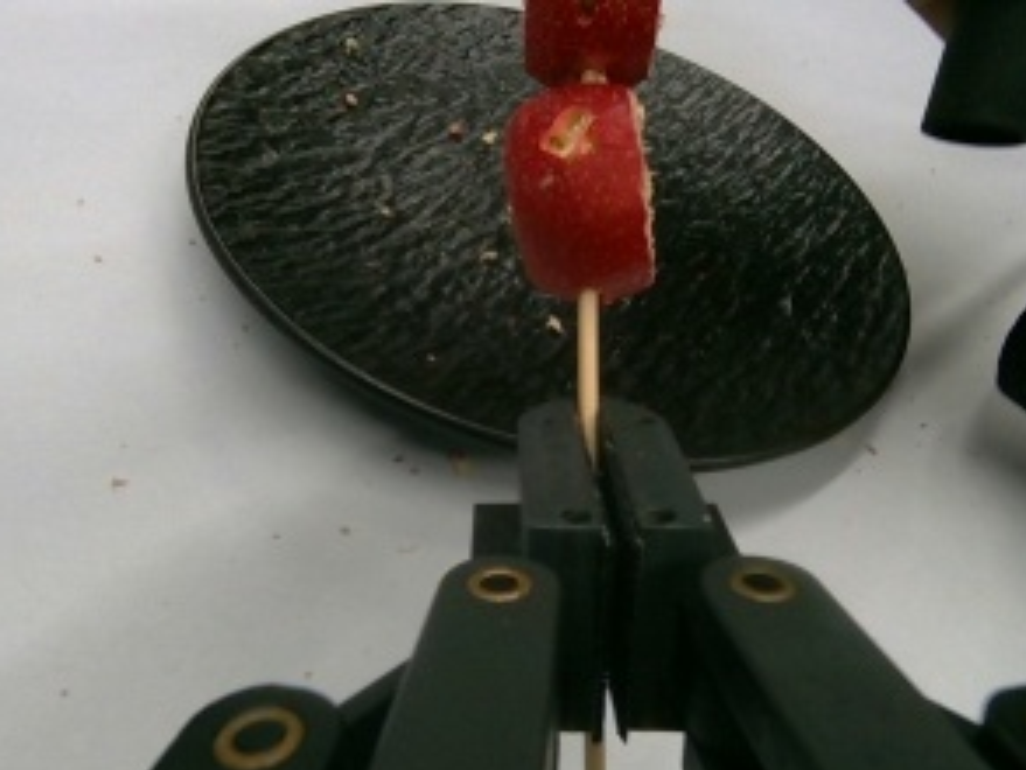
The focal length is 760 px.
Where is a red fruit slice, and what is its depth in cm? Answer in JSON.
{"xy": [572, 145], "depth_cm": 9.2}
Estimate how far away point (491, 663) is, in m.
0.061
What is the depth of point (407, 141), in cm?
23.6
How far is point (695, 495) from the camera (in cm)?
8.2
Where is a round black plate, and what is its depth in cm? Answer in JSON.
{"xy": [344, 155], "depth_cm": 22.1}
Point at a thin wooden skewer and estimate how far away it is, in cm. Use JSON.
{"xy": [586, 407], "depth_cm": 10.4}
